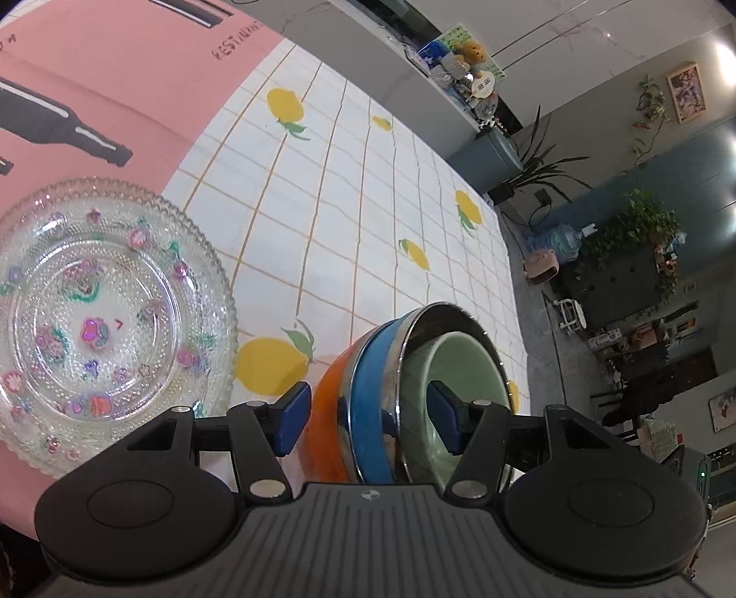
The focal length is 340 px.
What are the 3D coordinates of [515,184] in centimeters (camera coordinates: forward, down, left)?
(172.7, -69.6, -82.8)

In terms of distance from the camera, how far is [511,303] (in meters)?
0.530

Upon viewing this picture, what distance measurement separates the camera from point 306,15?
37.36 inches

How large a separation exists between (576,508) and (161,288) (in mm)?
192

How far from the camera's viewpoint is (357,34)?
1037 millimetres

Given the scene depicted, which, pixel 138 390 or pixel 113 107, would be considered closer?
pixel 138 390

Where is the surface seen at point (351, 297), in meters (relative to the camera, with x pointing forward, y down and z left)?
(0.269, -0.008, 0.014)

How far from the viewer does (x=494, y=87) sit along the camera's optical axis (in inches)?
55.33

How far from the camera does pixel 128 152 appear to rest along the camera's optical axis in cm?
16.9

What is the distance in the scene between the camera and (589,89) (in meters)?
1.289

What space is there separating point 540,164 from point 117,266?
203.4 centimetres

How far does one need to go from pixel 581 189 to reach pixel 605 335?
5.978 feet

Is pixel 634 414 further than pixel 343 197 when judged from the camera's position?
Yes

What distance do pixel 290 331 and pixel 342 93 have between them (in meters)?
0.346

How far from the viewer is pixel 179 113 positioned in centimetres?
20.7

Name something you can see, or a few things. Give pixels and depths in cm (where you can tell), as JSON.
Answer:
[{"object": "glass plate", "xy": [106, 318]}, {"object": "table", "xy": [368, 221], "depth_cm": 32.2}]

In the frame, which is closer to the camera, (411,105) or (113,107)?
(113,107)

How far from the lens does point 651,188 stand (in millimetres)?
1694
